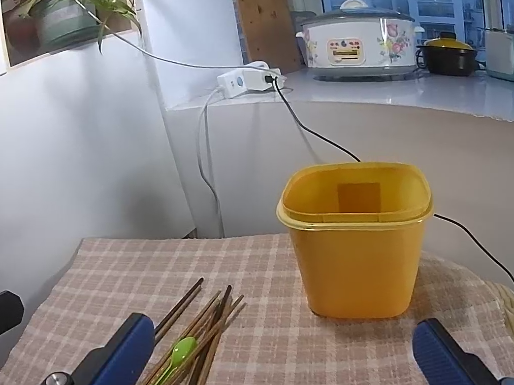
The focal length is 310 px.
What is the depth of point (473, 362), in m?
0.07
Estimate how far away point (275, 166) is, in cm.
56.1
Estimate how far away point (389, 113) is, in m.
0.40
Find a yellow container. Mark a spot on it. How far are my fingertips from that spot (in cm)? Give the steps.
Where the fingertips would meet: pixel (283, 310), depth ≈ 12.9 cm
Yellow container: pixel (355, 248), depth ≈ 26.4 cm
Forward = object depth - fingertip depth = 26.4 - 12.9 = 13.5 cm
Right of the fingertips ≈ 6.3 cm
Down from the fingertips ≈ -1.6 cm
Distance = sqrt(forward^2 + right^2 + down^2) = sqrt(13.5^2 + 6.3^2 + (-1.6)^2) = 15.0 cm
